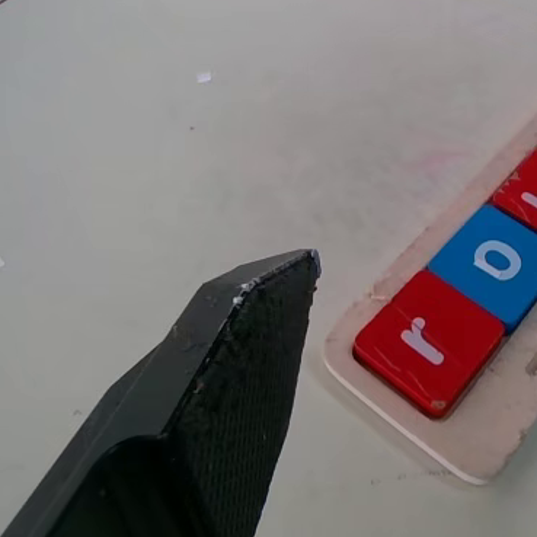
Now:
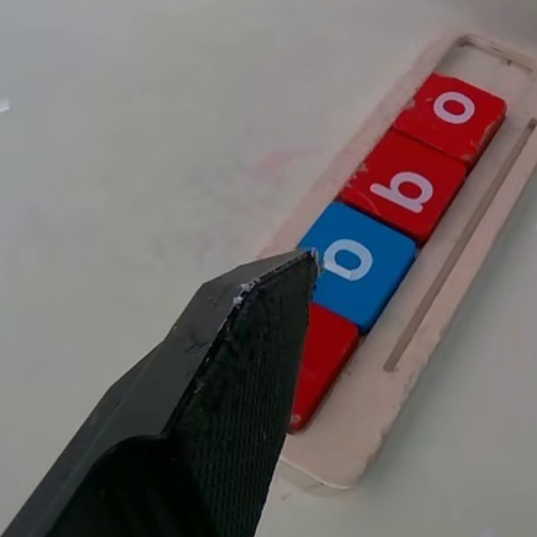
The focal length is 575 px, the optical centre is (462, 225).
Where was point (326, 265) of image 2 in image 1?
[477, 263]
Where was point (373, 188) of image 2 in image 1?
[524, 196]
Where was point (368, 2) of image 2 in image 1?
[523, 27]
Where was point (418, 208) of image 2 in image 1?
out of view
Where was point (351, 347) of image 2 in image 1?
[497, 343]
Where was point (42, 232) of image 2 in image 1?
[216, 199]
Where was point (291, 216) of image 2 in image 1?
[443, 213]
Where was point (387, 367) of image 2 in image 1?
[529, 370]
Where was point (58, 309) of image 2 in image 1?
[224, 270]
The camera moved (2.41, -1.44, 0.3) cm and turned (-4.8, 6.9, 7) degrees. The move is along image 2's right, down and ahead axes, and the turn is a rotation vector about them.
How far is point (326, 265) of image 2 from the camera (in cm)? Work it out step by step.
Same point in image 1: (477, 263)
Lens distortion: small
Corrected for the turn = (477, 263) rotated by (4.8, -6.9, -7) degrees = (409, 217)
Parallax in x = 409 - 326 = 83 px
Pixels from centre = 409 - 462 = -53 px
Depth = (focal length * move right - pixels from centre * move ahead) / parallax = (575 * 2.41 - (-53) * 0.3) / 83 = (1385.75 - (-15.9)) / 83 = 1401.65 / 83 = 16.9 cm
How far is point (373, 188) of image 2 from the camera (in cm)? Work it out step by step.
Same point in image 1: (524, 196)
Lens distortion: small
Corrected for the turn = (524, 196) rotated by (4.8, -6.9, -7) degrees = (448, 145)
Parallax in x = 448 - 373 = 75 px
Pixels from centre = 448 - 462 = -14 px
Depth = (focal length * move right - pixels from centre * move ahead) / parallax = (575 * 2.41 - (-14) * 0.3) / 75 = (1385.75 - (-4.2)) / 75 = 1389.95 / 75 = 18.5 cm
